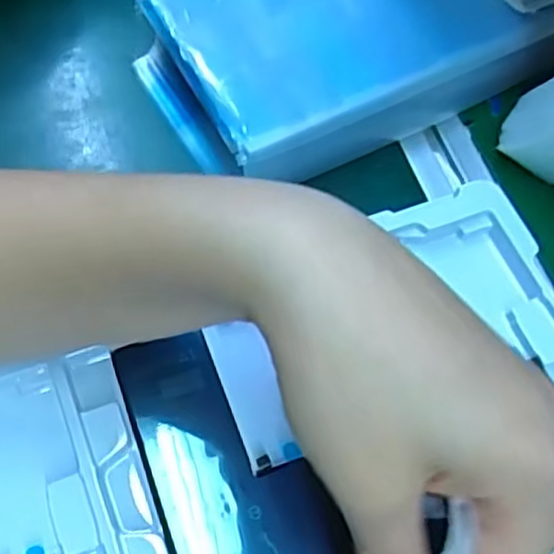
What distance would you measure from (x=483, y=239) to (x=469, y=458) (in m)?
0.163

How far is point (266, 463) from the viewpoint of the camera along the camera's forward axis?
0.273 meters

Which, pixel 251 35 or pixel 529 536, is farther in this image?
pixel 251 35

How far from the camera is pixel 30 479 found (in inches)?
10.22

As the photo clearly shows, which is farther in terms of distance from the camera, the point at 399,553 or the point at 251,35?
the point at 251,35

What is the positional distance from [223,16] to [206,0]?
1.4 centimetres

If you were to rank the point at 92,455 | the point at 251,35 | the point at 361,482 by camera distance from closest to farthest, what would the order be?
the point at 361,482, the point at 92,455, the point at 251,35

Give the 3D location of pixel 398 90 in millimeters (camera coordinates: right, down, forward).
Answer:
(62, -97, 369)

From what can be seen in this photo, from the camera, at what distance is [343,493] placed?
0.625ft

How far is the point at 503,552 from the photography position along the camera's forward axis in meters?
0.198

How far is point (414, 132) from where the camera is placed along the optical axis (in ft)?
1.305

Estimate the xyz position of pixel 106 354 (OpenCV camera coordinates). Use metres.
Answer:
(-0.072, 0.033, 0.289)

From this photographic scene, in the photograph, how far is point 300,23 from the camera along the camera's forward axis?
38.0 centimetres

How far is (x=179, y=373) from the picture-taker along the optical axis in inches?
11.18

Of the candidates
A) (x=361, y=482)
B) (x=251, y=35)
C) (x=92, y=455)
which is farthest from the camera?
(x=251, y=35)

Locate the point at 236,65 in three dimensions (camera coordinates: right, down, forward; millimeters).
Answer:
(-22, -109, 361)

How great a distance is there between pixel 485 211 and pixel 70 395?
7.82 inches

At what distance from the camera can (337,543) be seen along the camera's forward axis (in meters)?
0.262

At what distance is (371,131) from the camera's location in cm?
37.7

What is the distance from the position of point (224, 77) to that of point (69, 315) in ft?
0.587

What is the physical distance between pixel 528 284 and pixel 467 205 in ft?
0.144

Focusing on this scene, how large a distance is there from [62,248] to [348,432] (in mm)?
103

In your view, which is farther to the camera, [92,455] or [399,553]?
[92,455]
